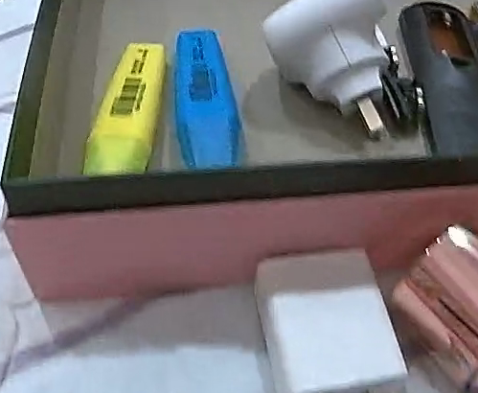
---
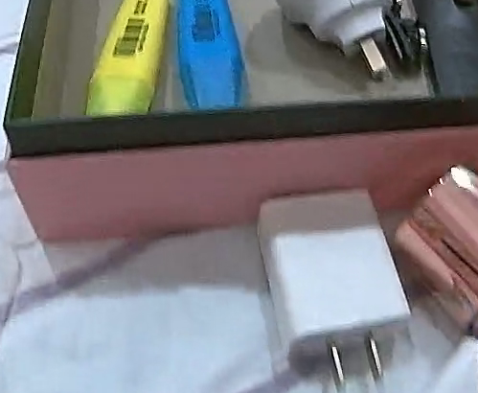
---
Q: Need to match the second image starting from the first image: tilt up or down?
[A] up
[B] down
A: B
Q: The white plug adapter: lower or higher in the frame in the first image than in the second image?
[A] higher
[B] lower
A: B
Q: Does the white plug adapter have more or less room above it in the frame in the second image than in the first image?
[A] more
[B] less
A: B
